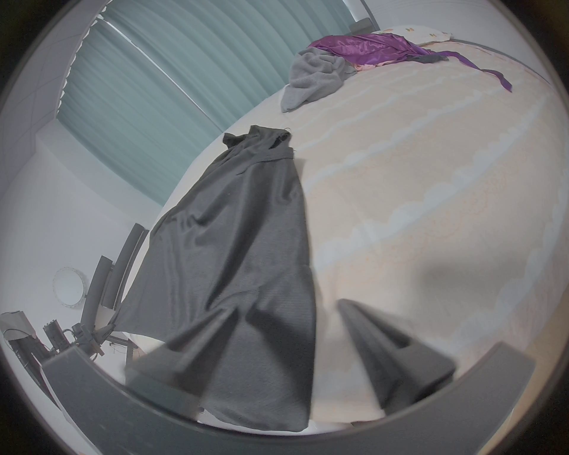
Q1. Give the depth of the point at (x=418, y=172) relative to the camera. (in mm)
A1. 88

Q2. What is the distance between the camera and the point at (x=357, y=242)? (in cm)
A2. 9

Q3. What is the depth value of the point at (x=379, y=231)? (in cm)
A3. 9

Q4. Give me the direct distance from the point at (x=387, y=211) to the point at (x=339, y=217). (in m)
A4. 0.03

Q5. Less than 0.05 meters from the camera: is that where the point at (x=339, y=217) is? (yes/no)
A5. no

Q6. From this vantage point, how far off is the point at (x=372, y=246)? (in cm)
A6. 9

